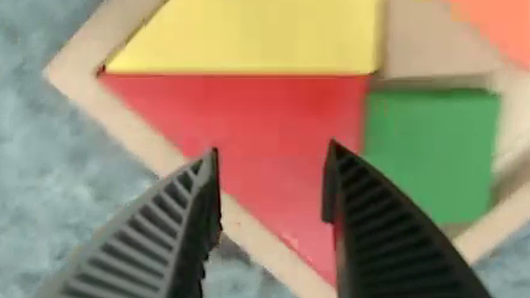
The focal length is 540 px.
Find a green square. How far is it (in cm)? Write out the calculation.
Pixel: (428, 139)
Opposite edges: (363, 151), (492, 158)
Apparent size = sqrt((492 - 363)^2 + (158 - 151)^2) = 129 px
Actual size: about 3.5 cm
Distance from the camera = focal length * actual size / apparent size = 540 * 3.5 / 129 = 14.7 cm
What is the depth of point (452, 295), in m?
0.083
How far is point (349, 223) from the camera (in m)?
0.101
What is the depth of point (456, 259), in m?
0.090
